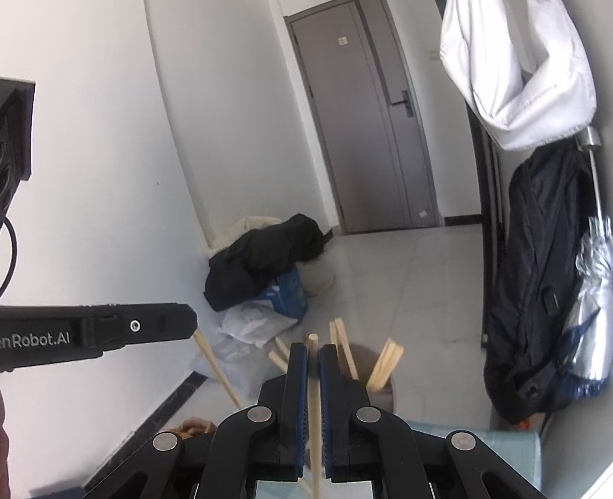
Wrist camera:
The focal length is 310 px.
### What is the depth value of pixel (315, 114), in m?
2.368 metres

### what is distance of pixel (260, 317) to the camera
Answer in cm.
129.6 centimetres

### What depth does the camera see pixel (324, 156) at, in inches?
97.7 inches

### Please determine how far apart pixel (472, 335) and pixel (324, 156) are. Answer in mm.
1879 millimetres

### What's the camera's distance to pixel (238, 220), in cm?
160.9 centimetres

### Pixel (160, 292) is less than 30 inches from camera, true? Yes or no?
no

